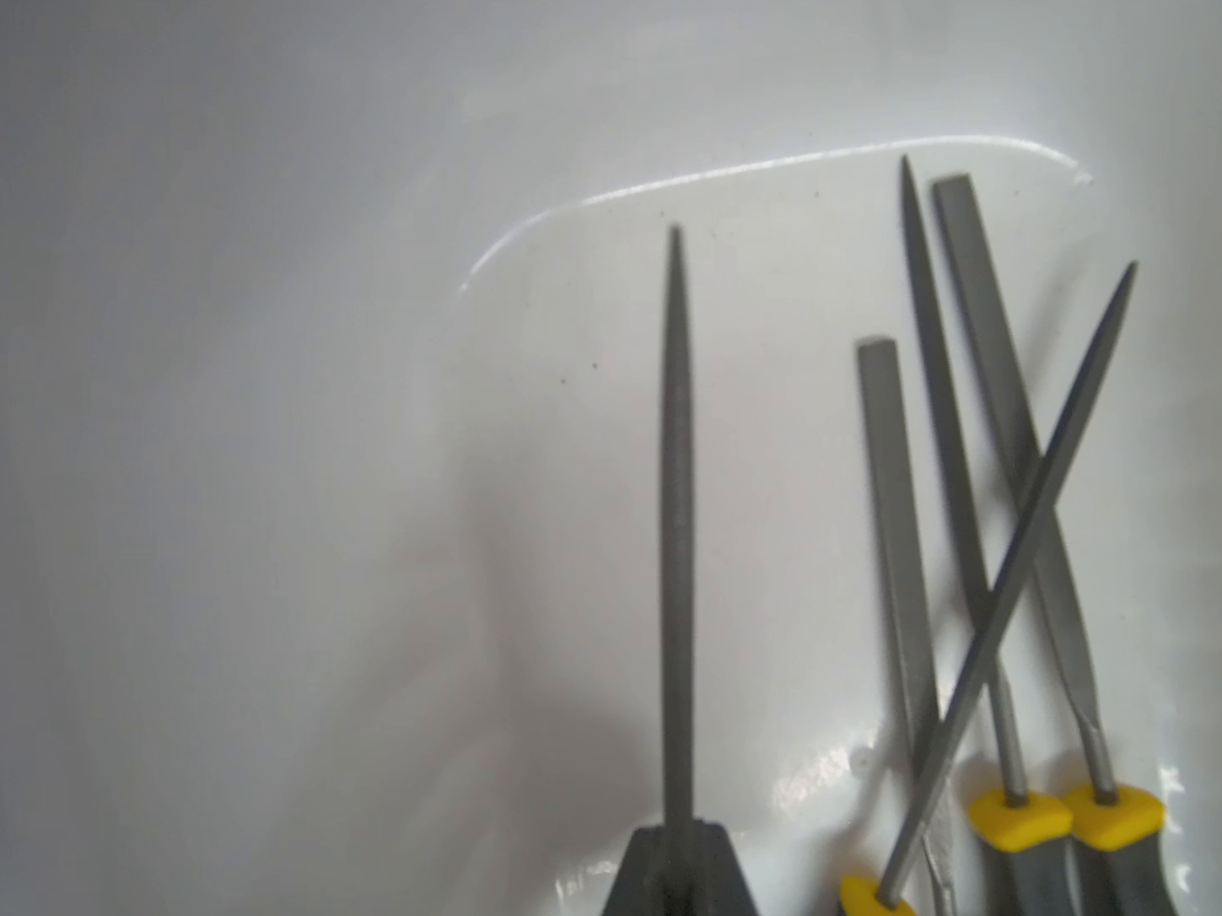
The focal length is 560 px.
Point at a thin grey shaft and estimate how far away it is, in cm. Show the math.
Position in the image: (1089, 381)
Edges: (884, 906), (1135, 264)
Size in pixels = sqrt((1135 - 884)**2 + (906 - 264)**2) = 689 px
Actual size ~ 13.2 cm
Distance = focal length * actual size / size in pixels = 560 * 13.2 / 689 = 10.7 cm
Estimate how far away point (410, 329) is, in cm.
9.7
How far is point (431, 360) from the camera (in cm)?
9.8
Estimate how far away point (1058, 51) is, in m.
0.105
